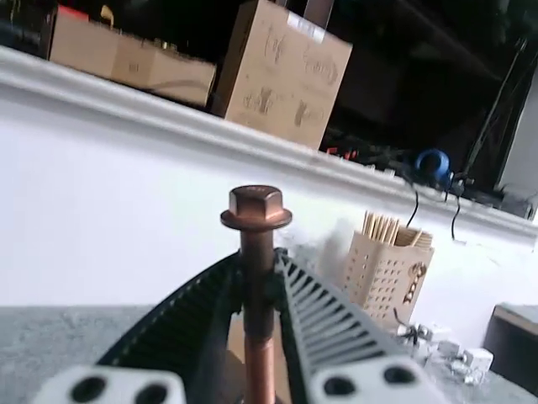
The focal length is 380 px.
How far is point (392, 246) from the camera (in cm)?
62.4
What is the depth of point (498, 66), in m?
1.09
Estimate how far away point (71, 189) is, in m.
0.43
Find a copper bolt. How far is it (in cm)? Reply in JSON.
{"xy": [256, 212], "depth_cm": 11.2}
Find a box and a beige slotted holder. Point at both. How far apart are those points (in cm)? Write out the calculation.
Box: pixel (284, 65), depth ~ 58.7 cm
Beige slotted holder: pixel (382, 279), depth ~ 63.2 cm
Offset in the image plane ~ 37.8 cm
Depth offset = 63.2 - 58.7 = 4.5 cm
Straight-line distance = sqrt(offset in the image plane**2 + depth offset**2) = sqrt(37.8**2 + 4.5**2) = 38.1 cm
